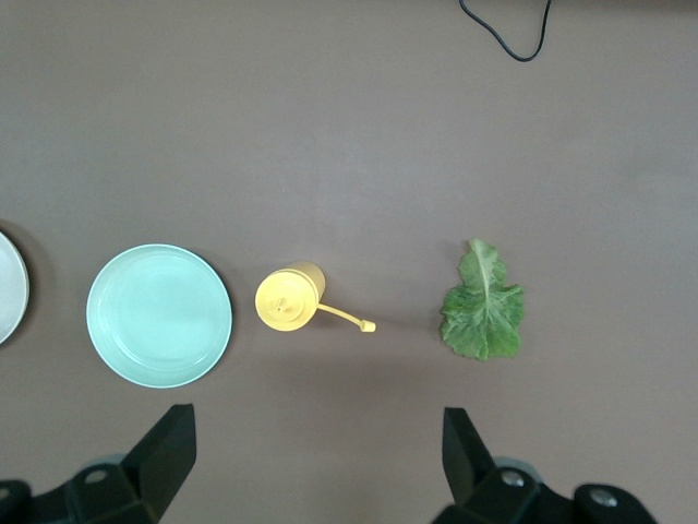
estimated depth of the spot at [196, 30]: 22 inches.
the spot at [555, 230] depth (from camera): 23 inches.
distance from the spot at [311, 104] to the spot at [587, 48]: 15 inches.
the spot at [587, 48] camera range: 23 inches.
